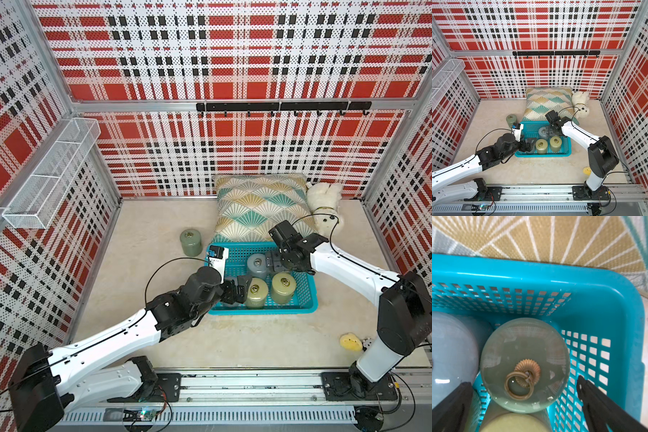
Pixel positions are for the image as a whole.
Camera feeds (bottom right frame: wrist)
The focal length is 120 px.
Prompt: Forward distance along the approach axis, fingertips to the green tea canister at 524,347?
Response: The green tea canister at 524,347: 20 mm.

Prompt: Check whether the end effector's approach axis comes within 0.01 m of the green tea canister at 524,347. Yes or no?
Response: No

